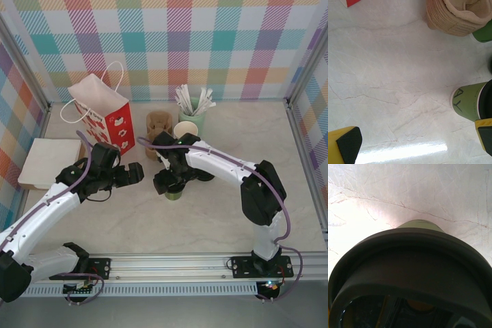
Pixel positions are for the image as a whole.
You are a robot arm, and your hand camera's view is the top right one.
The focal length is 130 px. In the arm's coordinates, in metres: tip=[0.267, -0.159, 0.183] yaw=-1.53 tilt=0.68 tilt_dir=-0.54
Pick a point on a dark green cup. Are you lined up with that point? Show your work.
Dark green cup: pixel (468, 102)
Going straight down, the gripper lands at: (389, 110)
Offset right in the picture ≈ 0.118 m
Offset up in the picture ≈ 0.015 m
Picture right, in the arm's axes = (cos(yaw), sin(yaw)) = (cos(-1.53), sin(-1.53)) = (0.041, -0.999)
Picture up, in the arm's axes = (-sin(yaw), cos(yaw)) = (0.999, 0.041)
Move = offset right × picture right + offset up × picture up = 0.118 × (0.041, -0.999) + 0.015 × (0.999, 0.041) = (0.020, -0.117) m
Goal = tip + move = (0.267, -0.159) + (0.020, -0.117) = (0.287, -0.276) m
Length of the move = √(0.020² + (-0.117)²) = 0.119 m
Lined up (within 0.02 m)? 0.119 ≥ 0.02, so no
